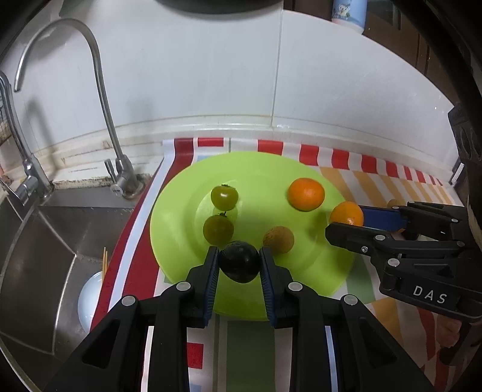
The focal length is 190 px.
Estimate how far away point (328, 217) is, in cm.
19.1
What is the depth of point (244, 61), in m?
0.205
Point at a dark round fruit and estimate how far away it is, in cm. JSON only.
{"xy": [240, 260], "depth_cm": 10.3}
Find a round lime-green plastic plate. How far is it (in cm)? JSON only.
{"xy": [261, 177], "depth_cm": 23.9}
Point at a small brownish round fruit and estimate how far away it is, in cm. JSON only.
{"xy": [280, 238], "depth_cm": 15.4}
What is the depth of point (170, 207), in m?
0.187
